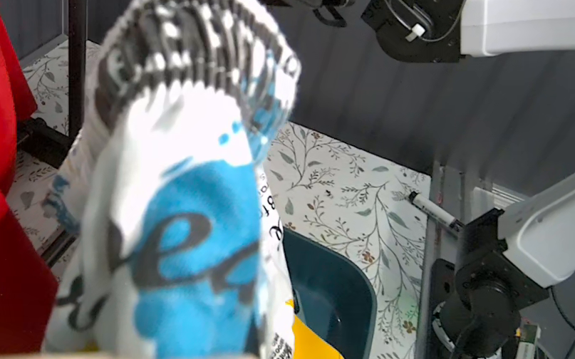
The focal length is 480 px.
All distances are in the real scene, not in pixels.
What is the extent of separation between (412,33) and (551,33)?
0.309 ft

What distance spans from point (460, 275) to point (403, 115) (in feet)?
1.11

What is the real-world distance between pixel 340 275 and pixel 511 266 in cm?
16.4

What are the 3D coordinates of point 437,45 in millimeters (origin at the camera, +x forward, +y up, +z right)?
(432, 106, 118)

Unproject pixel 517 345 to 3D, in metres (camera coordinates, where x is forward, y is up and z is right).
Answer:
(0.671, -0.172, 0.248)

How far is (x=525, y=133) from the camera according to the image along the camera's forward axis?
2.726 ft

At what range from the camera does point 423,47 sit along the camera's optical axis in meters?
0.43

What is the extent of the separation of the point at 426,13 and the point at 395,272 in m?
0.36

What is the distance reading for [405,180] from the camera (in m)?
0.84

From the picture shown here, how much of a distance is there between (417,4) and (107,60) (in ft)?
1.25

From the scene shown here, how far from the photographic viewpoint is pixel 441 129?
85.6 cm

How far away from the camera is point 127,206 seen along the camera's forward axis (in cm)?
7.2

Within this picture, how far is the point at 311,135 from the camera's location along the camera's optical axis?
85.7 cm

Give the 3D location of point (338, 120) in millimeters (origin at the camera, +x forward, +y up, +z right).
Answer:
(893, 102, 81)

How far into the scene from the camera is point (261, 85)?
92 millimetres

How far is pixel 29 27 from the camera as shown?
794 millimetres

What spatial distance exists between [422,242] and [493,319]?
18.1cm

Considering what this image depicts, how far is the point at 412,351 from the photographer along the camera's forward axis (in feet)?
2.05
